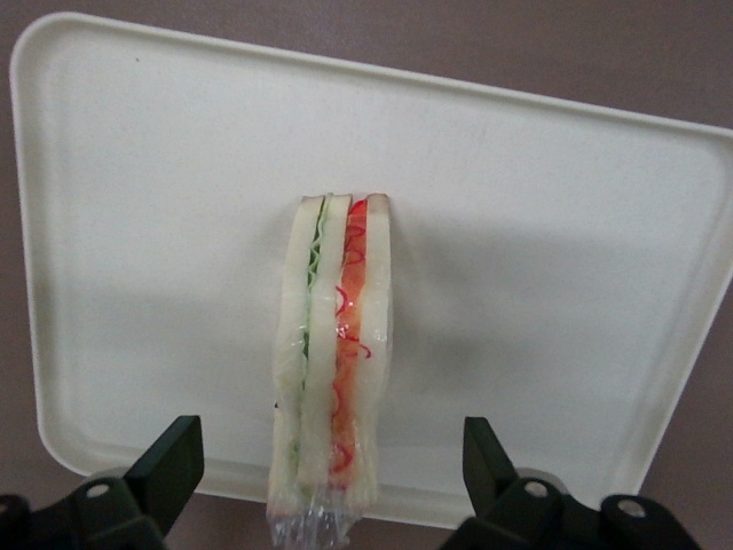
Need to know: does aligning with the tray near (150, 172) require a leftward move of the jaws? True or false?
True
What's the forward offset of the tray near (150, 172) from the fingertips along the tool axis in centimetres? Number only.
9
whats the distance gripper tips -> the sandwich near (332, 356)
Measure in centimetres. Number only.
3
Using the camera on the wrist, should the hand be nudged up or down to point right at the tray near (150, 172)?
up
